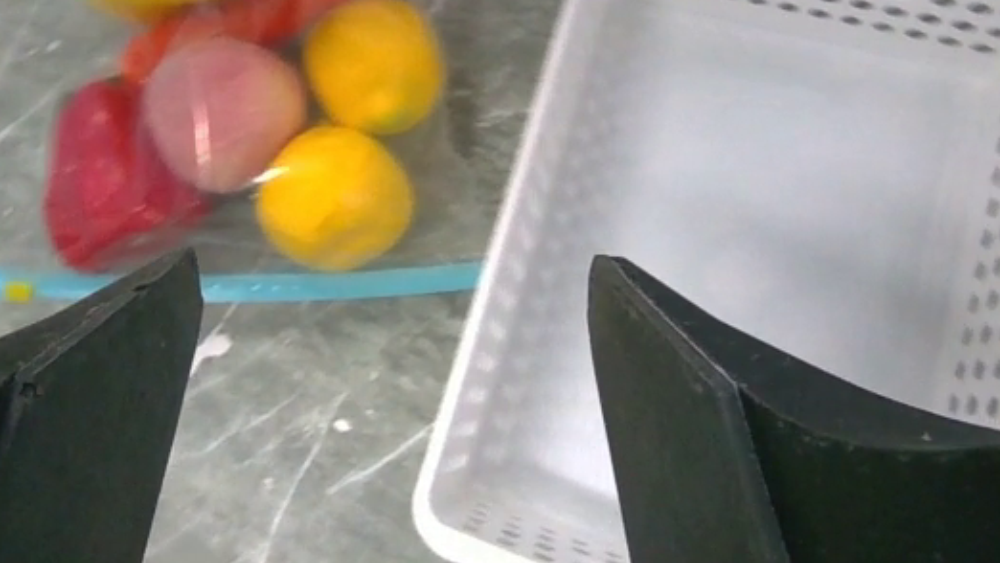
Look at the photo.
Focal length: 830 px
Prompt: A pointer held at the red toy pepper @ 121,207 should indicate the yellow toy lemon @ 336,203. Which way in the image does it aim horizontally, left or right?
A) left
B) right
Response: B

Prompt: Which way must the camera pan, right or left, for the white slotted plastic basket @ 826,85 to leave the frame without ever passing the middle?
A) right
B) left
Response: B

Prompt: Which direction should a lid resting on the yellow toy lemon be shifted in the image to cover the red toy pepper @ 121,207 instead, left or right?
A) right
B) left
Response: B

Prompt: After turning this image 90 degrees to the left, is the white slotted plastic basket @ 826,85 in the bottom or top half?
A) top
B) bottom
Response: A

